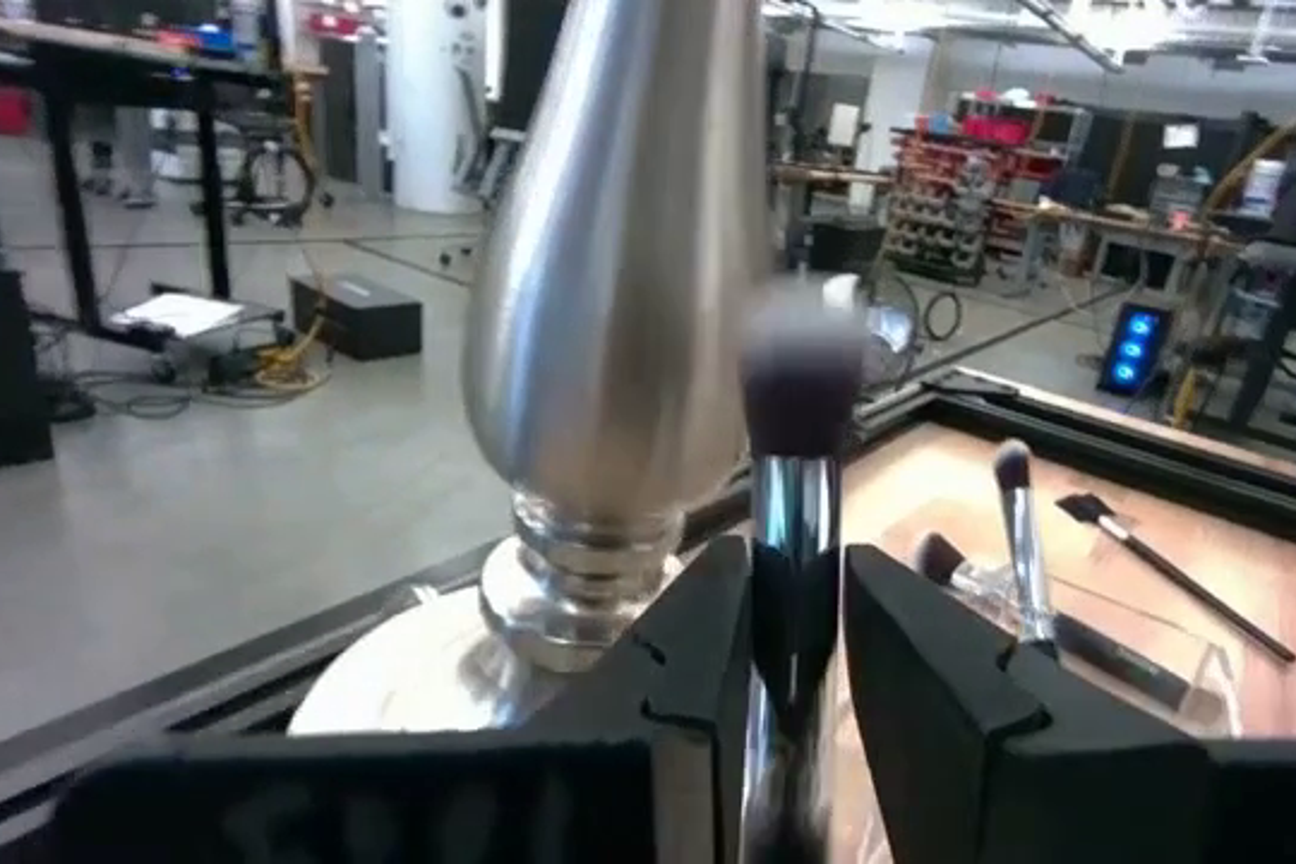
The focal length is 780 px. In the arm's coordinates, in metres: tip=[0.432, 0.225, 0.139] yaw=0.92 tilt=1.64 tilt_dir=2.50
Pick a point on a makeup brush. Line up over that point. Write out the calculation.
Makeup brush: at (1081, 505)
Where the gripper would land: (805, 574)
Offset right in the picture ≈ 0.206 m
Offset up in the picture ≈ 0.327 m
Picture right, in the arm's axes = (cos(yaw), sin(yaw)) = (cos(0.92), sin(0.92)) = (0.606, 0.796)
Picture up, in the arm's axes = (-sin(yaw), cos(yaw)) = (-0.796, 0.606)
Move = offset right * picture right + offset up * picture up = 0.206 * (0.606, 0.796) + 0.327 * (-0.796, 0.606) = (-0.135, 0.362) m
Target = tip + move = (0.432, 0.225) + (-0.135, 0.362) = (0.297, 0.587) m
Length of the move = sqrt((-0.135)^2 + 0.362^2) = 0.386 m
Lined up already (within 0.02 m)? 0.386 >= 0.02, so no
